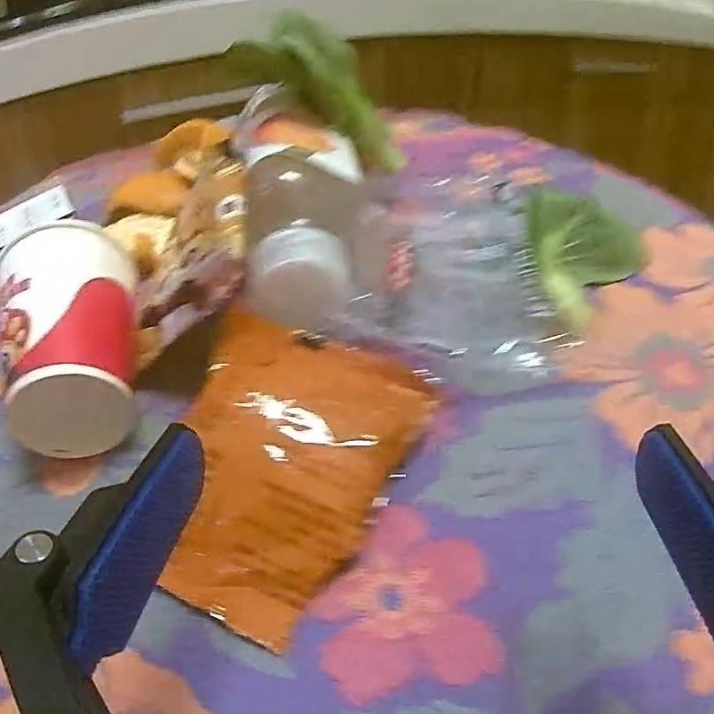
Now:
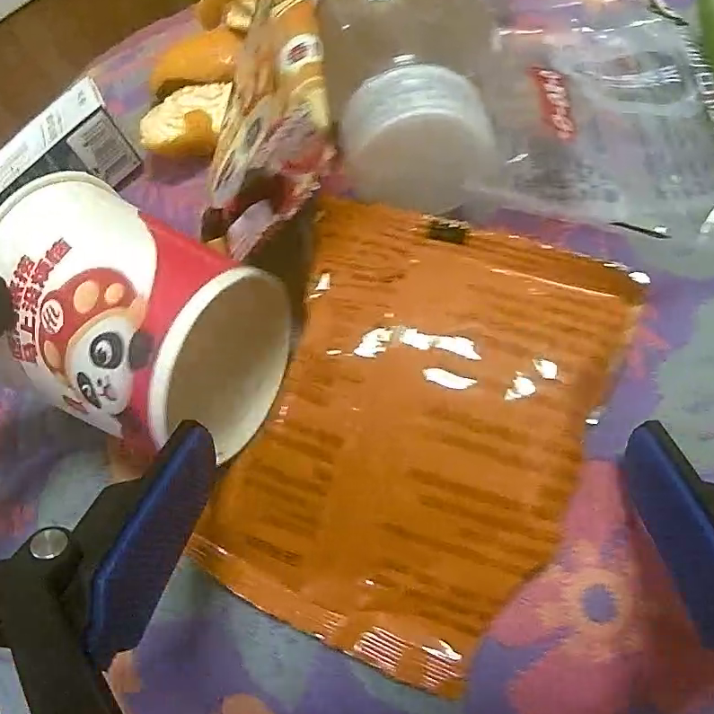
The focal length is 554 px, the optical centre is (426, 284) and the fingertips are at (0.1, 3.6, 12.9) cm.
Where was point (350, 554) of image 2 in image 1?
[216, 539]
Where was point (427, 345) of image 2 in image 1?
[283, 409]
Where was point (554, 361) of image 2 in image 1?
[369, 431]
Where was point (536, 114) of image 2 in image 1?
[384, 270]
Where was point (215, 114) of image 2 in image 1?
[158, 240]
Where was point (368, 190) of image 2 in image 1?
[260, 308]
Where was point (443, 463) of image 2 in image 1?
[287, 484]
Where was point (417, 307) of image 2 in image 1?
[280, 384]
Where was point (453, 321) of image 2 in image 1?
[304, 396]
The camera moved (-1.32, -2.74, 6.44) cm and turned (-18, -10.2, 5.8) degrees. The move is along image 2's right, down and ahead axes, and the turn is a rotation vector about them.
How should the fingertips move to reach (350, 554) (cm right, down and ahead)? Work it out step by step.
In image 1: (216, 539)
Lens distortion: too large to triangulate
Depth ≈ 11.0 cm
Right of the camera ≈ -1.6 cm
Down from the camera ≈ 5.9 cm
Offset = (right, down, depth) - fingertips = (-1.6, 5.9, 11.0) - (0.1, 3.6, 12.9) = (-1.7, 2.3, -1.9) cm
Between the fingers? maybe
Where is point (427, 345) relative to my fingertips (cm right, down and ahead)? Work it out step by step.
In image 1: (283, 409)
Lens distortion: small
Corrected for the turn = (283, 409) rotated by (18, 10.2, -5.8) degrees = (391, 240)
Shift in y = 240 - 345 = -105 px
Pixels from centre = 240 - 284 = -44 px
Depth = (focal length * move down - pixels from centre * move ahead) / shift = (554 * (-2.74) - (-44) * 6.44) / (-105) = (-1517.96 - (-283.36)) / (-105) = -1234.6 / (-105) = 11.8 cm
Right of the camera = (x - centre x) * depth / focal length = (427 - 426) * 11.8 / 554 = 0.0 cm
Down from the camera = (y - centre y) * depth / focal length = (345 - 284) * 11.8 / 554 = 1.3 cm
Offset = (right, down, depth) - fingertips = (0.0, 1.3, 11.8) - (0.1, 3.6, 12.9) = (-0.1, -2.3, -1.1) cm
Between the fingers? no
